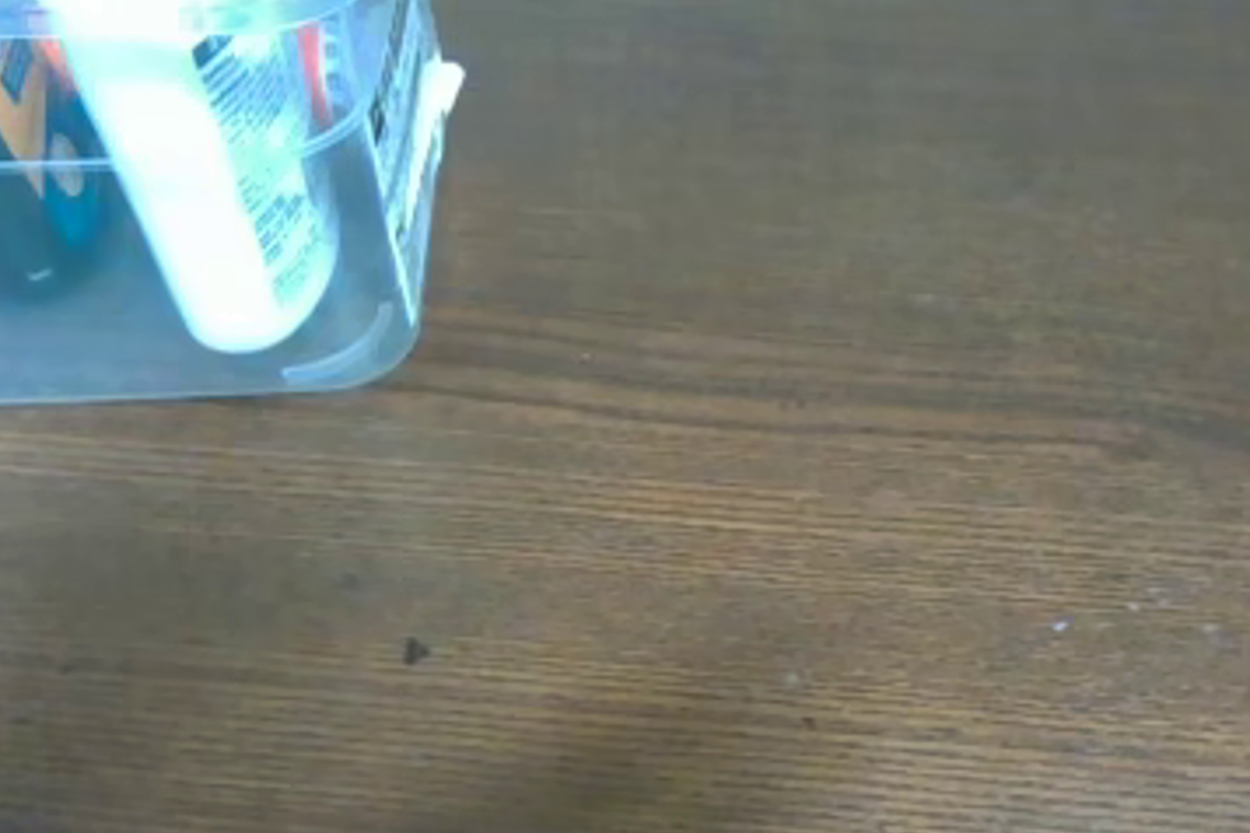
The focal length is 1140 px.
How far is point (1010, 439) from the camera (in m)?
0.254
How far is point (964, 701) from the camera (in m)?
0.217
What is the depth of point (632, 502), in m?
0.241
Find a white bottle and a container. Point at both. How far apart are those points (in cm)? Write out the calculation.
White bottle: at (197, 99), depth ≈ 18.6 cm
Container: at (12, 187), depth ≈ 19.9 cm
Offset across the image ≈ 4.0 cm
Depth offset = 19.9 - 18.6 = 1.3 cm
Total distance = sqrt(offset across the image^2 + depth offset^2) = sqrt(4.0^2 + 1.3^2) = 4.2 cm
